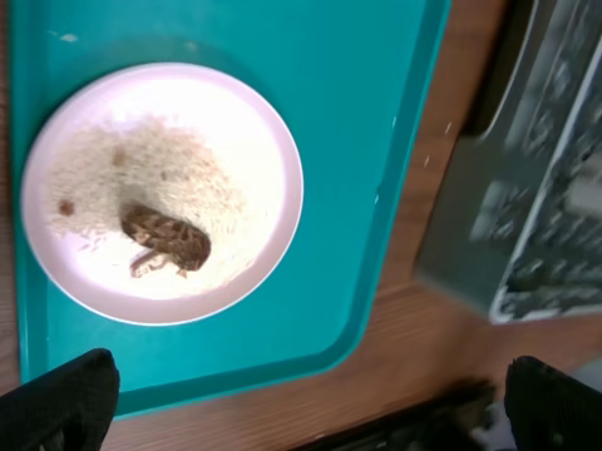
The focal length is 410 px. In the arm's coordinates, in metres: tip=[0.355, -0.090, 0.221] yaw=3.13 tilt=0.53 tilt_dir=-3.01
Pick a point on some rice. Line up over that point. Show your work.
Rice: pixel (152, 164)
Spot straight below the gripper: (149, 170)
Error right in the image ≈ 0.002 m
Error up in the image ≈ 0.003 m
Image right, in the arm's axes = (cos(yaw), sin(yaw)) = (cos(3.13), sin(3.13)) = (-1.000, 0.012)
Image up, in the arm's axes = (-sin(yaw), cos(yaw)) = (-0.012, -1.000)
Move = error right × image right + error up × image up = 0.002 × (-1.000, 0.012) + 0.003 × (-0.012, -1.000) = (-0.002, -0.003) m
Target = tip + move = (0.355, -0.090) + (-0.002, -0.003) = (0.353, -0.093) m
Length of the move = √((-0.002)² + (-0.003)²) = 0.004 m
Lined up before the move (within 0.02 m)? 0.004 < 0.02, so yes
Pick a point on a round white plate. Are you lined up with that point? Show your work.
Round white plate: pixel (171, 89)
Spot straight below the gripper: (149, 170)
Error right in the image ≈ 0.020 m
Error up in the image ≈ 0.049 m
Image right, in the arm's axes = (cos(yaw), sin(yaw)) = (cos(3.13), sin(3.13)) = (-1.000, 0.012)
Image up, in the arm's axes = (-sin(yaw), cos(yaw)) = (-0.012, -1.000)
Move = error right × image right + error up × image up = 0.020 × (-1.000, 0.012) + 0.049 × (-0.012, -1.000) = (-0.021, -0.049) m
Target = tip + move = (0.355, -0.090) + (-0.021, -0.049) = (0.334, -0.139) m
Length of the move = √((-0.021)² + (-0.049)²) = 0.053 m
Lined up (within 0.02 m)? 0.053 ≥ 0.02, so no
